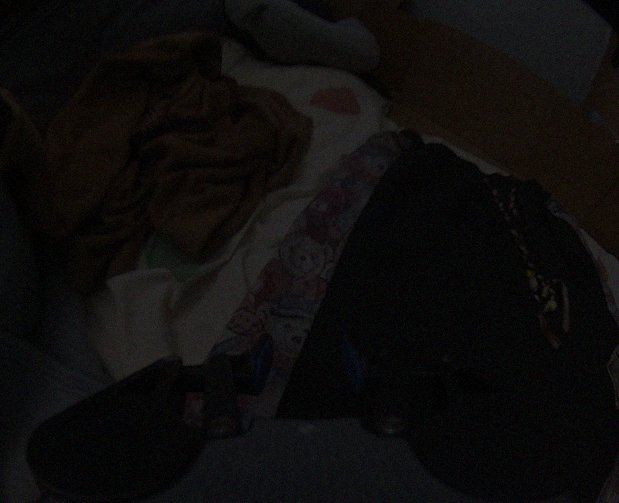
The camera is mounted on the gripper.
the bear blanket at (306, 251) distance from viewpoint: 9.1 in
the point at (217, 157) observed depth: 8.2 in
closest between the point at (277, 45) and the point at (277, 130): the point at (277, 130)
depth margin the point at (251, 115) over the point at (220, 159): 2.2 in
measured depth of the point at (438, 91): 18.2 in
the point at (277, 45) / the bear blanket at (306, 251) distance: 12.3 in
